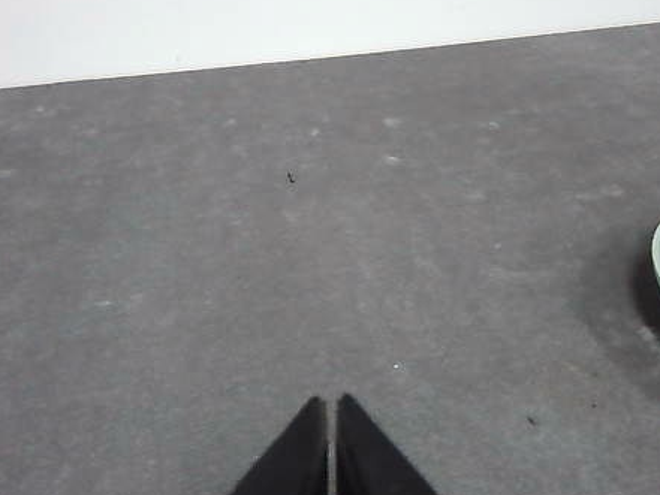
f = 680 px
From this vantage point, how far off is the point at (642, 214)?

Approximately 41.0 cm

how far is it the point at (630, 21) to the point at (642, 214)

Approximately 43.3 cm

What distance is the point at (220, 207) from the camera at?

Approximately 44.4 cm

